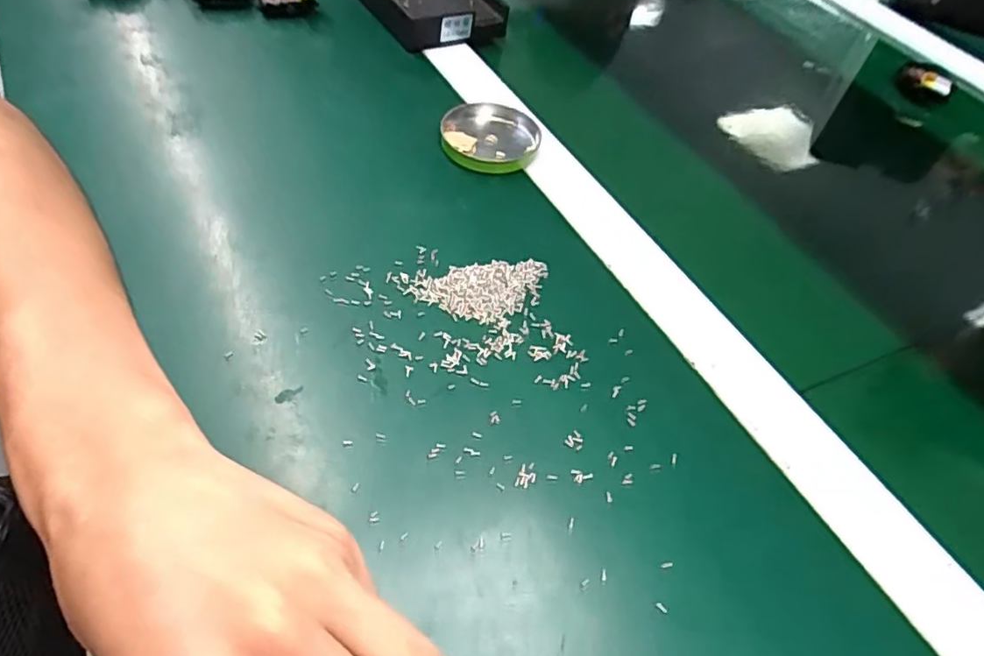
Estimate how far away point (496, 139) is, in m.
0.40
